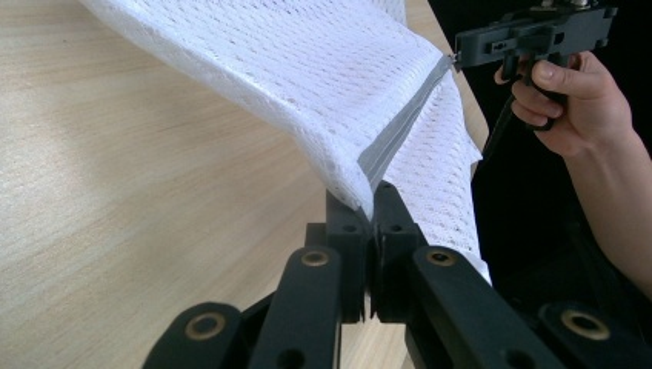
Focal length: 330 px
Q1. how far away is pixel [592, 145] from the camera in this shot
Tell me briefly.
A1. From where the picture was taken, pixel [592, 145] is about 29.5 centimeters away.

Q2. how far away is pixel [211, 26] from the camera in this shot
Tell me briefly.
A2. From where the picture was taken, pixel [211, 26] is about 13.8 centimeters away.

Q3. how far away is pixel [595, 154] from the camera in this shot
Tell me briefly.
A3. From where the picture was taken, pixel [595, 154] is about 29.9 centimeters away.

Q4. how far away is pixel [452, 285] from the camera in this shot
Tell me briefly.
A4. From where the picture was taken, pixel [452, 285] is about 6.2 centimeters away.

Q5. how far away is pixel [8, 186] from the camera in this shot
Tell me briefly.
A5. From where the picture was taken, pixel [8, 186] is about 9.2 centimeters away.

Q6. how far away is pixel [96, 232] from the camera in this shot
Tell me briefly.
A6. From where the picture was taken, pixel [96, 232] is about 10.4 centimeters away.

